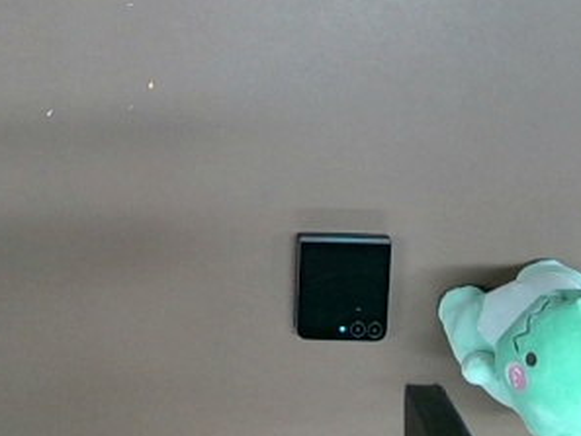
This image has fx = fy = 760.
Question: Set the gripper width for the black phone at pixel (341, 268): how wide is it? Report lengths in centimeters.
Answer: About 7.0 centimeters

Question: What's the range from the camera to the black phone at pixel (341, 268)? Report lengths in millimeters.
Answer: About 580 millimeters

